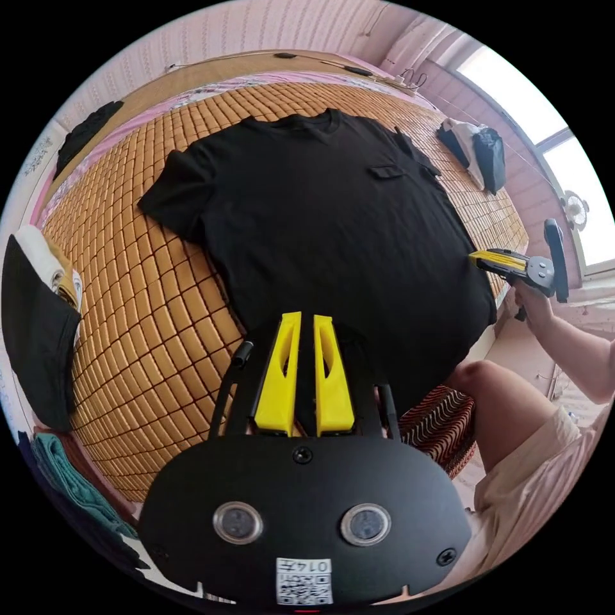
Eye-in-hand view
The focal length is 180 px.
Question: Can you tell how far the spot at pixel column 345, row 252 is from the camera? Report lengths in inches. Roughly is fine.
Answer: 10in

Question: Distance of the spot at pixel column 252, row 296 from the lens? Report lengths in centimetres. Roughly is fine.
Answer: 22cm

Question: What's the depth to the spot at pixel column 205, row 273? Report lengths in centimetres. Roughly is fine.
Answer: 21cm

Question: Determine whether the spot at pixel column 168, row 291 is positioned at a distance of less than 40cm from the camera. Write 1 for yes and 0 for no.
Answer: 1

